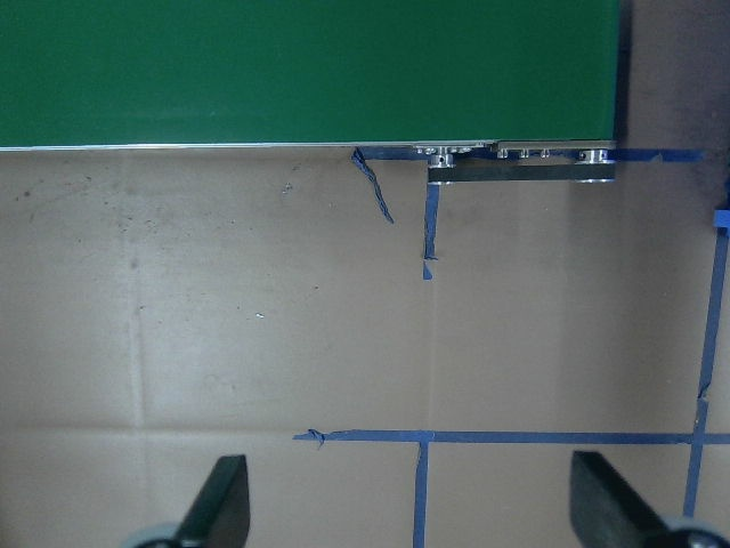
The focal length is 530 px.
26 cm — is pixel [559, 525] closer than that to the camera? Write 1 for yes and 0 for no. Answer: 0
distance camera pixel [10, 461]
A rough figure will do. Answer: 47 cm
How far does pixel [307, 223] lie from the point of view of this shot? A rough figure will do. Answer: 43 cm
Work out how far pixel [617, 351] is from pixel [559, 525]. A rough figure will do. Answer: 17 cm
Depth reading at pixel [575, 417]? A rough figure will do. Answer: 46 cm
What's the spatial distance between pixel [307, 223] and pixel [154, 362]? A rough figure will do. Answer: 18 cm
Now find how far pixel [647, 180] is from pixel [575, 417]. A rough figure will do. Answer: 21 cm
